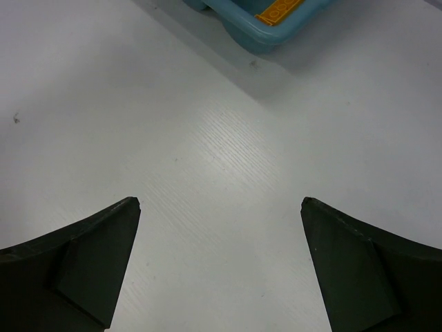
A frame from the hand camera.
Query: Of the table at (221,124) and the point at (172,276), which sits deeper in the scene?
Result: the table at (221,124)
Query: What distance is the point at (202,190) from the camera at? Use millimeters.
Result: approx. 345 millimeters
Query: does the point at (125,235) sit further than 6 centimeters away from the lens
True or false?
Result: true
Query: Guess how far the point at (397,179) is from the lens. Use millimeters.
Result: approx. 332 millimeters
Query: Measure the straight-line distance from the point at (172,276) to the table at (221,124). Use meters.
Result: approx. 0.200 meters
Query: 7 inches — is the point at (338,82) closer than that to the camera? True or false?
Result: false
